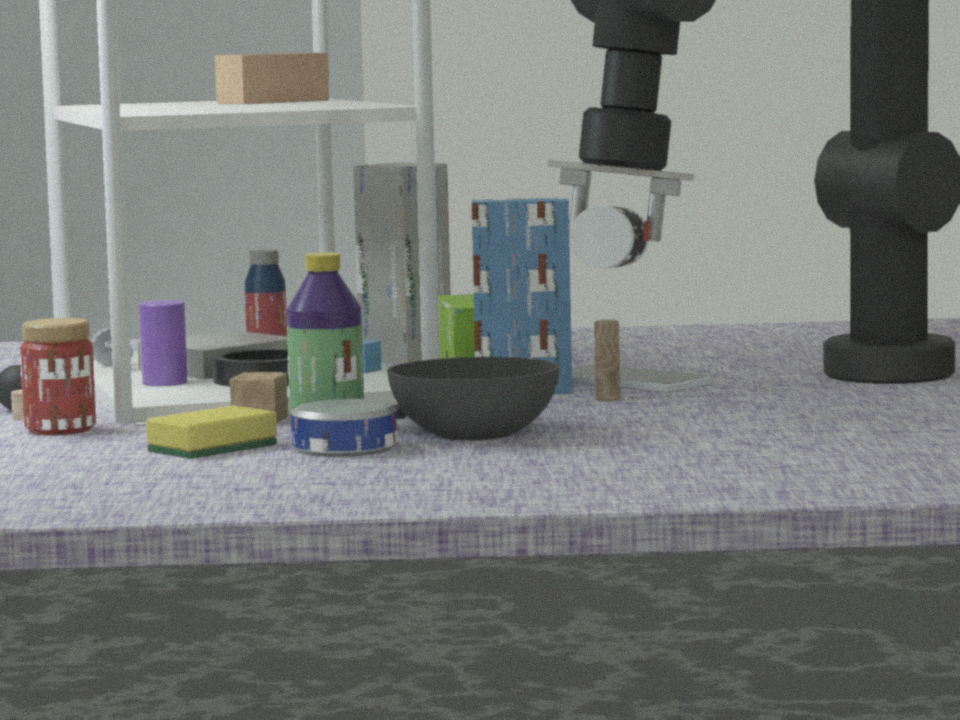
The jar at [57, 376] is at a depth of 2.1 m.
Point [310, 450] is at a depth of 2.0 m.
The box at [395, 254] is at a depth of 2.5 m.
